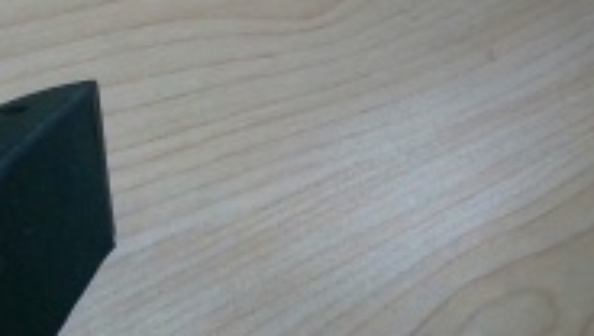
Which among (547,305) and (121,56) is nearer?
(547,305)

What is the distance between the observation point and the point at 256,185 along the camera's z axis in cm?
15.2

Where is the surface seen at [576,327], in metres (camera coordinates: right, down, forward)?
(0.056, 0.032, 0.138)

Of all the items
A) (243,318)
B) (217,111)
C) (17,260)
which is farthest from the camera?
(217,111)

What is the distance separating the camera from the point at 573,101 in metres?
0.178

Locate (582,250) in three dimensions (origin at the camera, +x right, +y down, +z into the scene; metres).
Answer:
(0.062, 0.018, 0.150)

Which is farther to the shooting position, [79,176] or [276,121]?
[276,121]

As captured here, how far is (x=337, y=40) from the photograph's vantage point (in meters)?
0.183

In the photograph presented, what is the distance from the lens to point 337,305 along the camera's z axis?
0.449ft

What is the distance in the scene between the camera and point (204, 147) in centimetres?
15.7

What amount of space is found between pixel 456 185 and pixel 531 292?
28 mm

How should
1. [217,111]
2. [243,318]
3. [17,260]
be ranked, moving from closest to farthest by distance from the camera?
1. [17,260]
2. [243,318]
3. [217,111]

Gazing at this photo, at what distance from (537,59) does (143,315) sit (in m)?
0.121

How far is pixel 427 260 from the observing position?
0.145m

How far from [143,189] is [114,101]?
0.025m

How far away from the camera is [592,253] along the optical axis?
0.490ft

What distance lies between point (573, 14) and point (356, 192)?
3.90 inches

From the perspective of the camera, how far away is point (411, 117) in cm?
16.9

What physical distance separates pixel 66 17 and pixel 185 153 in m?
0.052

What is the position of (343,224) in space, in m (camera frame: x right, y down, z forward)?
(0.010, 0.012, 0.148)

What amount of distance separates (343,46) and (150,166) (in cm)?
6.1

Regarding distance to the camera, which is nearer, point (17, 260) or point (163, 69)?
point (17, 260)

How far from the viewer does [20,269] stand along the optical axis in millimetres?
78
